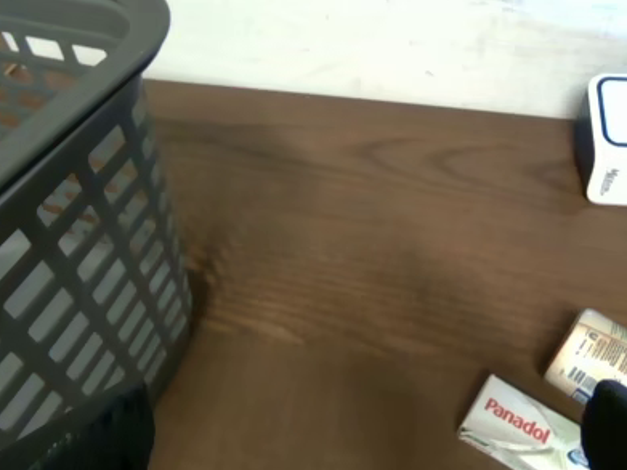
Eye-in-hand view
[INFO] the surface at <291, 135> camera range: 61.4 cm
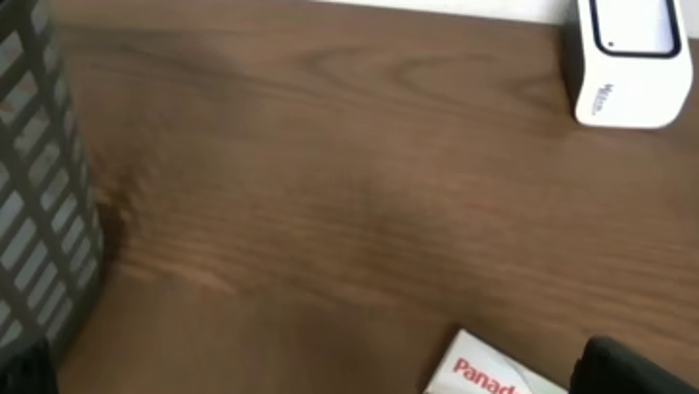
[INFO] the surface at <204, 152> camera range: 51.4 cm
